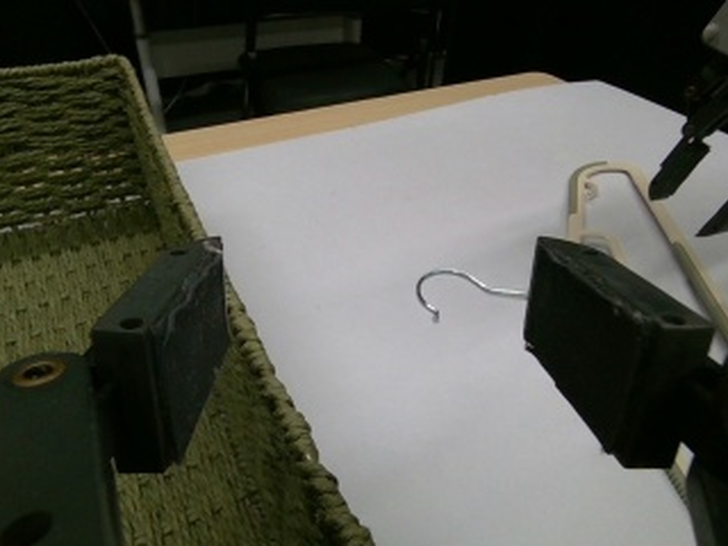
Q: How far is it from the spot at (324, 180) over to the hook located at (449, 274)?
A: 15.6 cm
Q: Is distance camera to the spot at (665, 476) smaller than 10 cm? Yes or no?
A: no
Q: Does the gap between the lens and the hook located at (449, 274) exceed 30 cm? Yes or no?
A: yes
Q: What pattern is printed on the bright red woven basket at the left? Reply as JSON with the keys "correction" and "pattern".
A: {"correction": "The woven basket at the left is green, not bright red.", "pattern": null}
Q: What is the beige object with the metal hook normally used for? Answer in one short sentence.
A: It is a hanger, used for hanging up clothes.
Q: Along the viewing direction, how far away is the spot at (387, 408)?
A: 27.5 cm
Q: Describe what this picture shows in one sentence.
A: A robot gripper's two dark fingers are held over a table with a white covering, where a beige clothes hanger with a metal hook lies to the right of a green woven basket.
